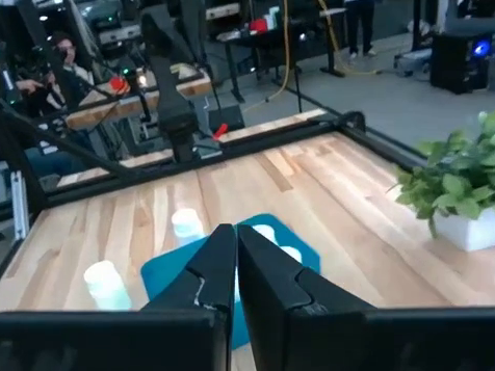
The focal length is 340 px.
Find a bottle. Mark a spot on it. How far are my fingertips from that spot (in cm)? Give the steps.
Where the fingertips would meet: pixel (241, 242), depth ~ 10.9 cm
Bottle: pixel (105, 286), depth ~ 41.4 cm
Forward = object depth - fingertip depth = 41.4 - 10.9 = 30.5 cm
Right of the fingertips ~ -13.7 cm
Down from the fingertips ~ 10.5 cm
Distance = sqrt(forward**2 + right**2 + down**2) = sqrt(30.5**2 + (-13.7)**2 + 10.5**2) = 35.0 cm
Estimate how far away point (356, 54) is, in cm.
478.6
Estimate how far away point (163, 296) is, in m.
0.063
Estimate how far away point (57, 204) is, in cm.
79.6
